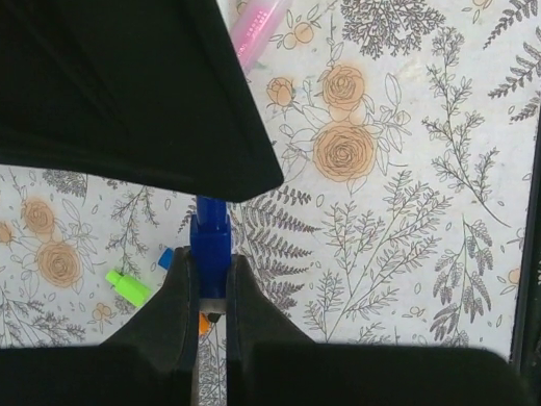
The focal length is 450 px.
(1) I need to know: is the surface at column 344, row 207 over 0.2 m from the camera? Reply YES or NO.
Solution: YES
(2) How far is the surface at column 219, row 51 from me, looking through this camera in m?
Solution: 0.076
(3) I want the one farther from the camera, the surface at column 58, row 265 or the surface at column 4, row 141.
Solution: surface at column 58, row 265
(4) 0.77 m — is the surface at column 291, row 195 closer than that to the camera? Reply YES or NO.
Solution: YES
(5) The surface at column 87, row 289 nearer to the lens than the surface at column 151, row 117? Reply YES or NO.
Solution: NO
